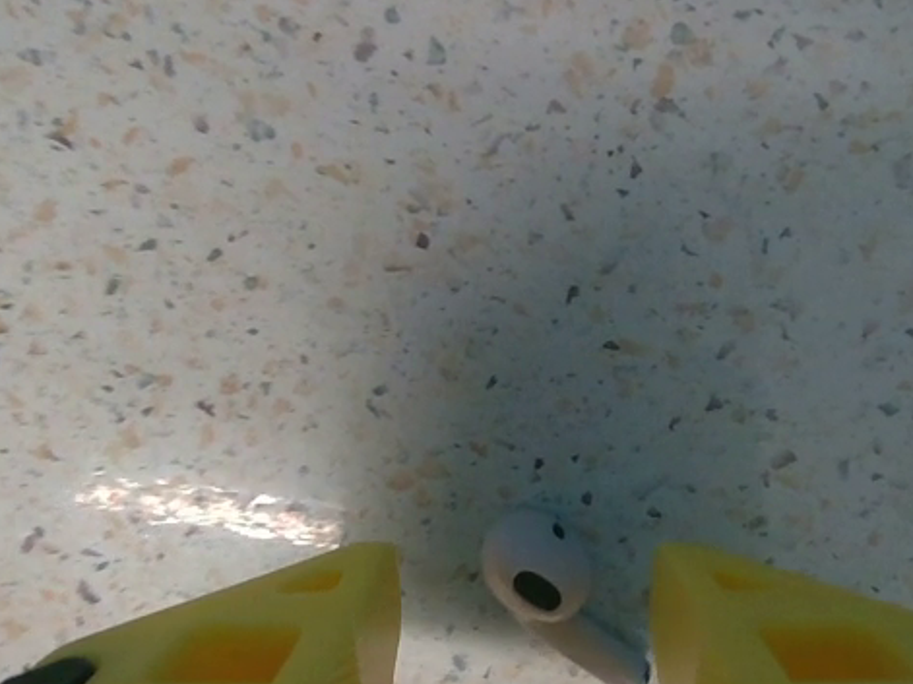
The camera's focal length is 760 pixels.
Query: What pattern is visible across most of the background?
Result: Tan, grey and dark speckles
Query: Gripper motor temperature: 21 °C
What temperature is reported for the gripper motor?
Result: 21 °C
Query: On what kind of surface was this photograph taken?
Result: A pale, hard surface, such as a countertop
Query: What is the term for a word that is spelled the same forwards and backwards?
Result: Such a word is called a palindrome.
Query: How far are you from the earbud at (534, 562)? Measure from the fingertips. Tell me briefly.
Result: Estimated at 0.2 in.
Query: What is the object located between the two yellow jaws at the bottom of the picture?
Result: It is a white earbud.
